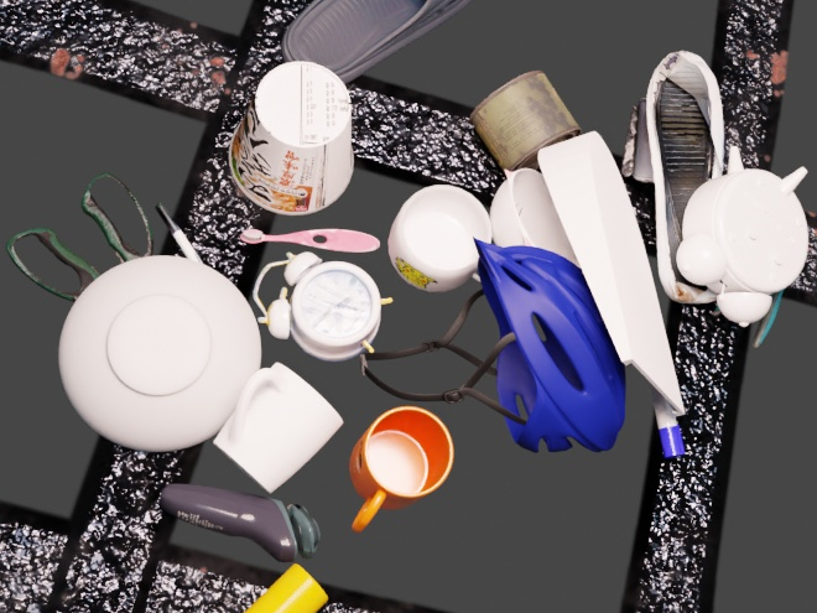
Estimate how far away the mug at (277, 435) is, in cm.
98.7
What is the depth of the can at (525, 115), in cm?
114.8
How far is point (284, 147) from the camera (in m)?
1.013
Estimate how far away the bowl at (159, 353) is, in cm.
99.8
